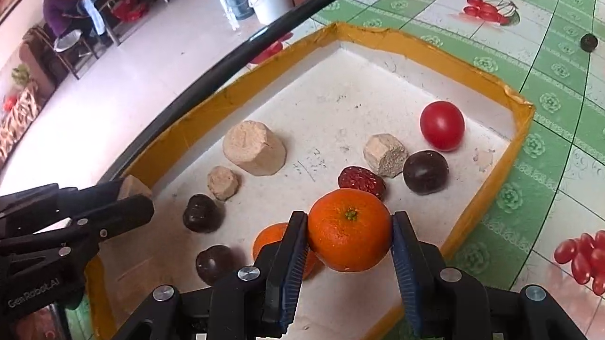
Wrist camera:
Operator: If this photo were converted to a disparity image with closer points shown lighter, which would be darker, the orange located at <349, 226> or the dark fruit located at <425, 169>?
Robot: the dark fruit
Operator: Which side of the frame should the arm head for if it wants to touch the dark fruit located at <425, 169>: left or right?
Robot: right
Operator: Suppose a radar at the camera lens pinged once. Would the echo off the orange located at <349, 226> arrive before the echo off the dark fruit located at <425, 169>?
Robot: yes
